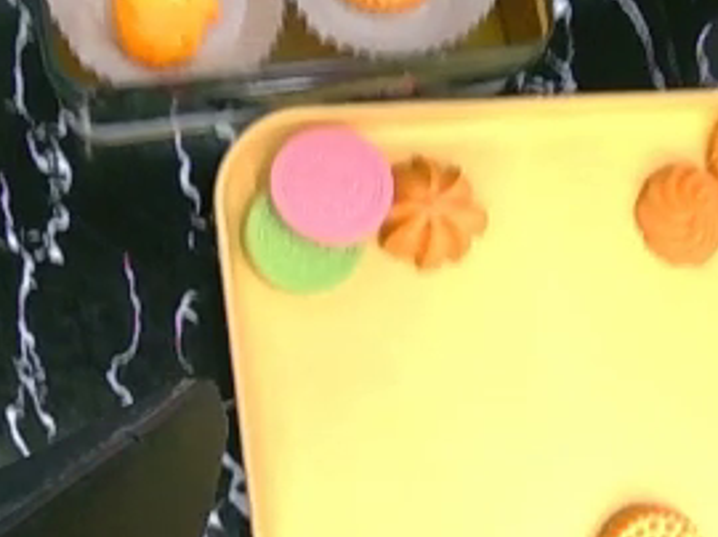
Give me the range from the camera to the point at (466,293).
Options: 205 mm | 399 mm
399 mm
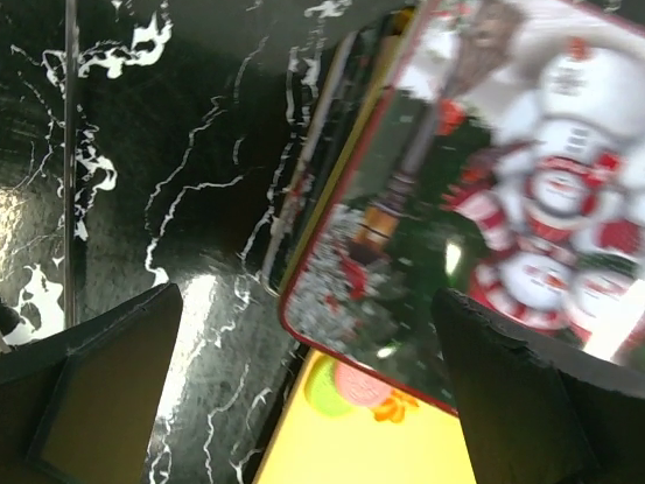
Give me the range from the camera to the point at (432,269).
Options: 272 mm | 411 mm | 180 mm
180 mm
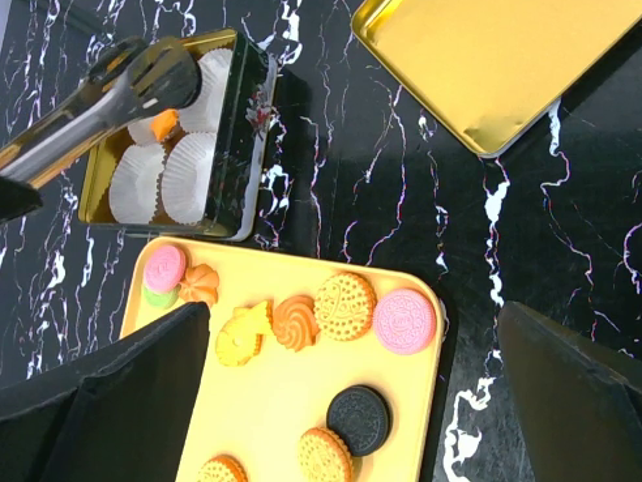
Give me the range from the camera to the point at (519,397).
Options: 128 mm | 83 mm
128 mm
